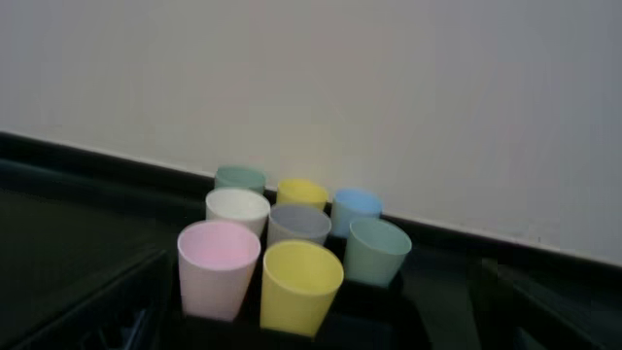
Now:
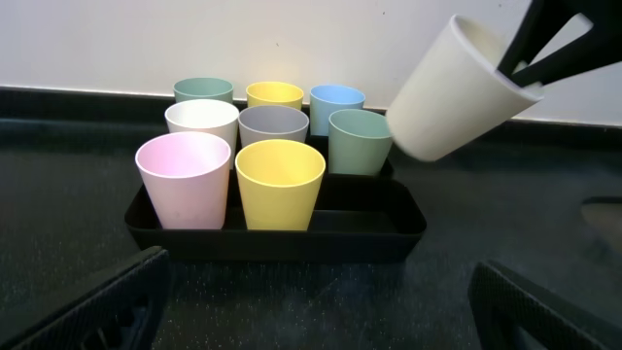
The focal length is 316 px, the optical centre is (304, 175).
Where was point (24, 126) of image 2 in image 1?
[78, 183]
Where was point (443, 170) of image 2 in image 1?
[453, 288]
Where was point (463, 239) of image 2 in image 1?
out of view
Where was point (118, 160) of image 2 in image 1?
[151, 230]
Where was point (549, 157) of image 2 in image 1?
[562, 289]
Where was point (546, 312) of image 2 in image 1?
on the gripper
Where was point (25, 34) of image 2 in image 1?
[105, 110]
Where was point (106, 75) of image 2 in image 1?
[159, 150]
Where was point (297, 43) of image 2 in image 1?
[329, 150]
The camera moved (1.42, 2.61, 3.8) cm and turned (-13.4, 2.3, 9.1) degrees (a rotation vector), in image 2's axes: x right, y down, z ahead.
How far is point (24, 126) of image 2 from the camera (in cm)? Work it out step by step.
Same point in image 1: (78, 183)
Lens distortion: small
Without the rotation = (78, 183) rotated by (13.4, -2.3, -9.1) degrees = (55, 146)
Parallax in x = 55 - 24 = 31 px
Pixels from centre = 55 - 304 = -249 px
Depth = (focal length × move right - pixels from centre × move ahead) / parallax = (316 × 1.42 - (-249) × 3.8) / 31 = (448.72 - (-946.2)) / 31 = 1394.92 / 31 = 45.0 cm
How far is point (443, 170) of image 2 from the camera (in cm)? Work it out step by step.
Same point in image 1: (453, 288)
Lens distortion: small
Without the rotation = (453, 288) rotated by (13.4, -2.3, -9.1) degrees = (441, 187)
Parallax in y = 187 - 170 = 17 px
Pixels from centre = 187 - 175 = 12 px
Depth = (focal length × move down - pixels from centre × move ahead) / parallax = (316 × 2.61 - 12 × 3.8) / 17 = (824.76 - 45.6) / 17 = 779.16 / 17 = 45.8 cm
